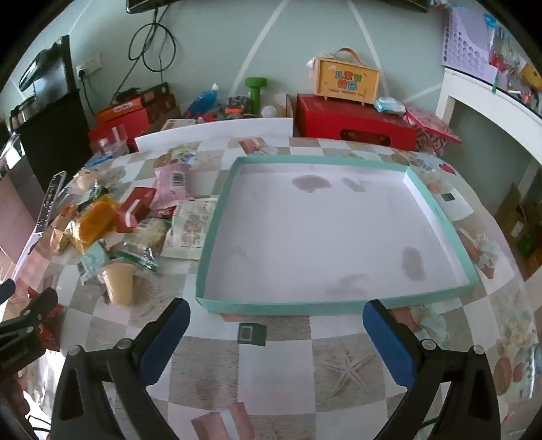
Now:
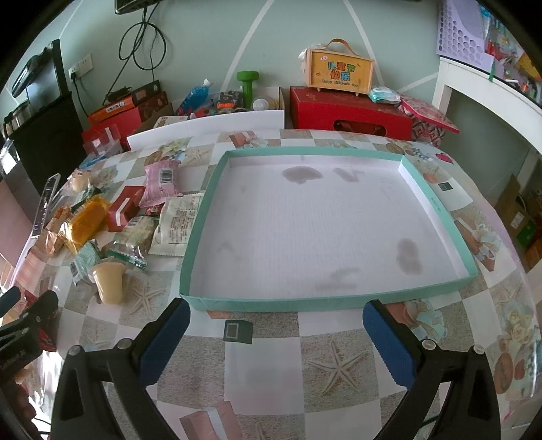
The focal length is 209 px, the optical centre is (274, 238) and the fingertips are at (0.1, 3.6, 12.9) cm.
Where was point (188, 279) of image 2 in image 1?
[203, 282]
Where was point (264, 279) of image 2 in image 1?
[276, 283]
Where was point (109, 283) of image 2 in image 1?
[119, 283]
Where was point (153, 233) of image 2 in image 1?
[165, 235]
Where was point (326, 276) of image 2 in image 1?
[336, 281]
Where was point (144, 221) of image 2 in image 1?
[156, 223]
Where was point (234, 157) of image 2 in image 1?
[245, 164]
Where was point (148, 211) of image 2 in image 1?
[159, 213]
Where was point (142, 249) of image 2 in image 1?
[153, 251]
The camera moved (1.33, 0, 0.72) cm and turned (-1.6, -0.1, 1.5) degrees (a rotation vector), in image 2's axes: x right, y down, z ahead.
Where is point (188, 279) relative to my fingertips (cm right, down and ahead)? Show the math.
Match in image 1: (203, 282)
Lens distortion: too large to triangulate
Estimated depth ≈ 17.1 cm
Right of the camera ≈ -7.6 cm
Down from the camera ≈ 3.6 cm
From the fingertips = (right, down, depth) - fingertips = (-7.6, 3.6, 17.1) - (0.1, 3.6, 12.9) = (-7.7, 0.0, 4.2) cm
Between the fingers? no
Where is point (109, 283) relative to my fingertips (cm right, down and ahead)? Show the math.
Match in image 1: (119, 283)
Lens distortion: too large to triangulate
Estimated depth ≈ 15.9 cm
Right of the camera ≈ -16.7 cm
Down from the camera ≈ 4.5 cm
From the fingertips = (right, down, depth) - fingertips = (-16.7, 4.5, 15.9) - (0.1, 3.6, 12.9) = (-16.8, 0.9, 3.0) cm
Between the fingers? no
